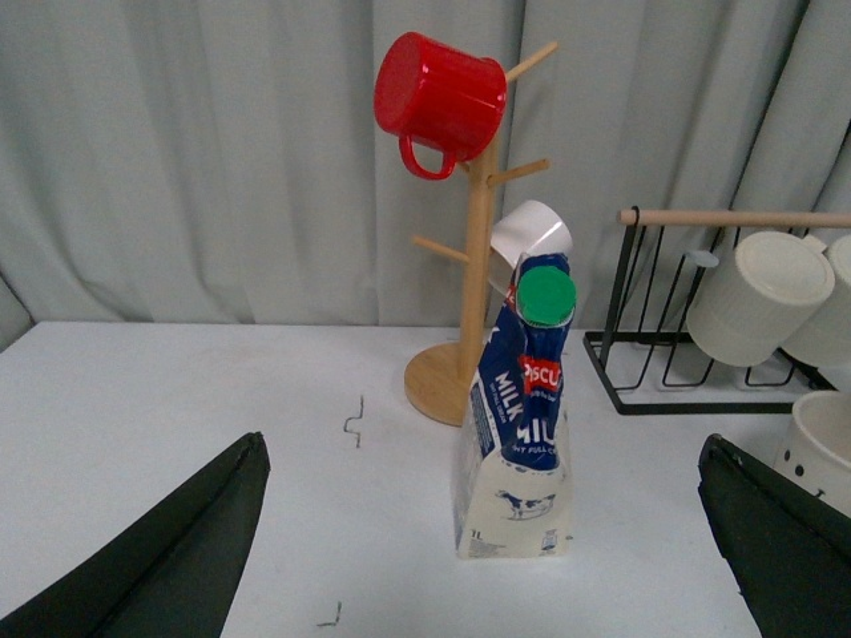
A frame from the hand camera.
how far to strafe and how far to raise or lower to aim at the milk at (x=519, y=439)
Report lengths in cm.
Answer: In its own frame, the gripper should go toward the milk at (x=519, y=439) by 3.7 centimeters to the right and 10.6 centimeters down.
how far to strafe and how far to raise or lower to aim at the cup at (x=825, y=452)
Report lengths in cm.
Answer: In its own frame, the gripper should go toward the cup at (x=825, y=452) by 24.9 centimeters to the right and 17.0 centimeters down.
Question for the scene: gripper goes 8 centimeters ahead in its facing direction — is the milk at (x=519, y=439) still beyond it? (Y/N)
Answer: Y.
